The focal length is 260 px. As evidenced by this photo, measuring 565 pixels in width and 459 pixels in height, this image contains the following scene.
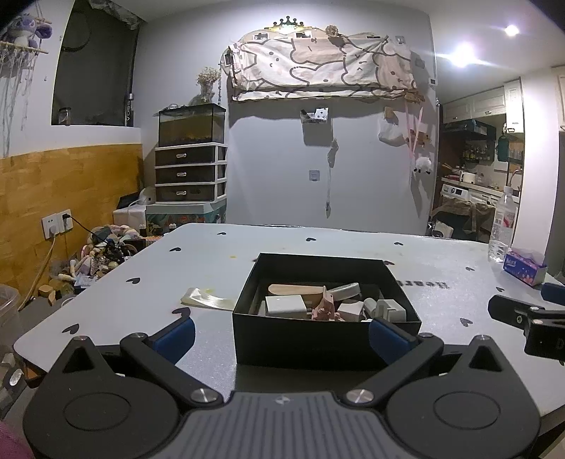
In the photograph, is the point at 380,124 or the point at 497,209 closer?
the point at 497,209

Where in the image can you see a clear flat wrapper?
(208, 299)

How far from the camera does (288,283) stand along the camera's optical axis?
1.349 feet

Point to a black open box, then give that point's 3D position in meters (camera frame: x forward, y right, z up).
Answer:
[326,339], at (0.252, 0.044, -0.081)

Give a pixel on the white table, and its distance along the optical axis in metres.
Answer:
(211,261), 0.549 metres

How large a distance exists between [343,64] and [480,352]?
142.4cm

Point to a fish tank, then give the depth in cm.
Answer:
(190,125), 110.2 cm

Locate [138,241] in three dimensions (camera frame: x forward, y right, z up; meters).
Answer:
(1.022, -0.622, 0.070)

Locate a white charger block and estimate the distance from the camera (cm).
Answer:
(285,305), 34.4 cm

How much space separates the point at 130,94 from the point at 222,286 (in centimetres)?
150.4

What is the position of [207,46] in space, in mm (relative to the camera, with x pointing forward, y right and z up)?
(1083, -419, 1189)

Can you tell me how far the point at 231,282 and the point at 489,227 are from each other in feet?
4.771

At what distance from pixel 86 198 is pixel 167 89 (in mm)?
781

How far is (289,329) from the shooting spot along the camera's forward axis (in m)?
0.251

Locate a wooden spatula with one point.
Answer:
(295, 290)

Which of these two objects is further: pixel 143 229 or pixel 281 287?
pixel 143 229

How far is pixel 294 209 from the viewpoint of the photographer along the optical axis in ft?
4.563

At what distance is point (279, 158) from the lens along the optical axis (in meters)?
1.304

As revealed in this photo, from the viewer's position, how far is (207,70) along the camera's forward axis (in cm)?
105.3

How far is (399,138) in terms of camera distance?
117.0 centimetres

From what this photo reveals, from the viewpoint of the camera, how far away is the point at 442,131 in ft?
9.137

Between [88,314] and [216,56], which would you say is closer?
[88,314]

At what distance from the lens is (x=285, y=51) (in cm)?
105.6
